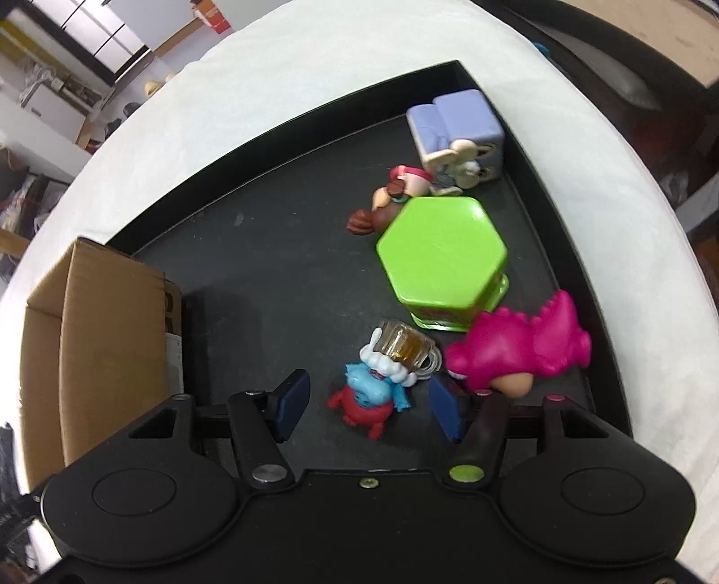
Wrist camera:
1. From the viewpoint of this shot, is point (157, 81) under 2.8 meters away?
Yes
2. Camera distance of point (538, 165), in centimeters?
17.0 centimeters
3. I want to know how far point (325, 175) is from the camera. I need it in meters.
0.219 meters
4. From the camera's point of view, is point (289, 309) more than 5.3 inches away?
Yes
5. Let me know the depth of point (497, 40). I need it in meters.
0.208 meters
